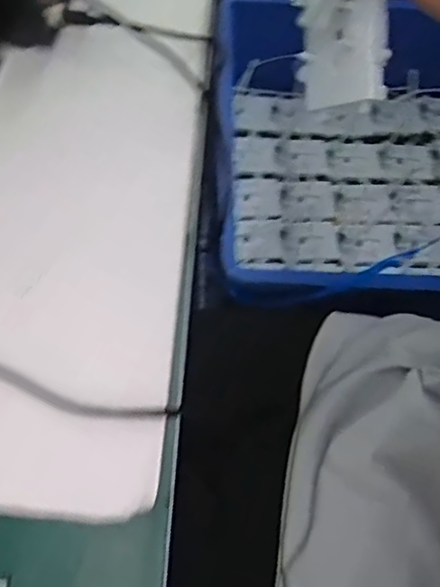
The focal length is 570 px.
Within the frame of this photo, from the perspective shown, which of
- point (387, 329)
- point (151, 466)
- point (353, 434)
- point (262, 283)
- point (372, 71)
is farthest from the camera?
point (262, 283)

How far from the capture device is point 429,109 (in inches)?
33.90

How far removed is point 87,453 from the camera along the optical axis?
37.5 centimetres

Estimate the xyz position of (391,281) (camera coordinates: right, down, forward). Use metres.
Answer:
(0.175, -0.015, 0.617)

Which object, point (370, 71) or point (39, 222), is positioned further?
point (39, 222)

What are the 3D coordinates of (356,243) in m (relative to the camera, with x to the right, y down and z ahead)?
(0.185, -0.072, 0.807)

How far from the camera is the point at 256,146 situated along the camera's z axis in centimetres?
82.6

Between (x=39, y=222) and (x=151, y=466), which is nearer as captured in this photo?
(x=151, y=466)

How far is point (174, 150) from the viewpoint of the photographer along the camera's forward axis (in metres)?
0.44

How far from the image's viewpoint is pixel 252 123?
0.85 meters

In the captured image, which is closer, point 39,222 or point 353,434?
point 39,222

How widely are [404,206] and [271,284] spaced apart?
0.32 metres

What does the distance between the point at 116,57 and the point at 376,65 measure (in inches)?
7.47

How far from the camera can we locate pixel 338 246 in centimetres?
80.3

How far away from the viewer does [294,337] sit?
1.954ft

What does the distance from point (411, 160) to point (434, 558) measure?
0.56m

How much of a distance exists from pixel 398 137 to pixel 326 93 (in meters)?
0.55

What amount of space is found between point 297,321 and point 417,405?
0.16 metres

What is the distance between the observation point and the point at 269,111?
84.8 centimetres

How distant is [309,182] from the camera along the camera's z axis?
2.735 ft

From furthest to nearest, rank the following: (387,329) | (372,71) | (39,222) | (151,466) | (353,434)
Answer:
(387,329), (353,434), (39,222), (151,466), (372,71)

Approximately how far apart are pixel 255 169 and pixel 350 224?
0.15 meters

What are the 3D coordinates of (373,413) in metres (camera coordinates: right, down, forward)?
(0.121, 0.092, 0.498)
